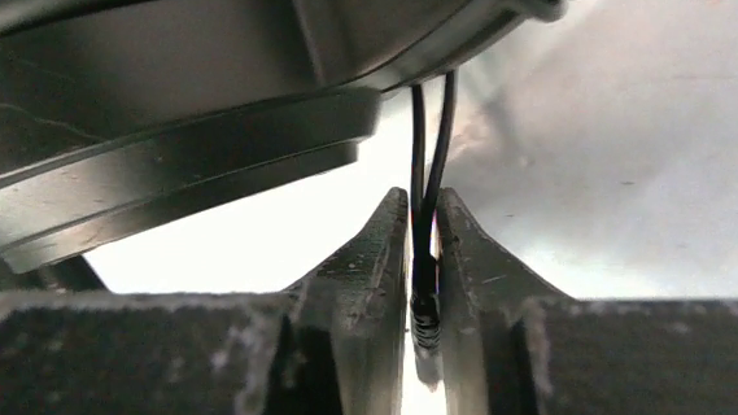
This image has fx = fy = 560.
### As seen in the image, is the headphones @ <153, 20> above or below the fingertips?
above

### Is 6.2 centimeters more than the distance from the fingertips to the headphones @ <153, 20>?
no

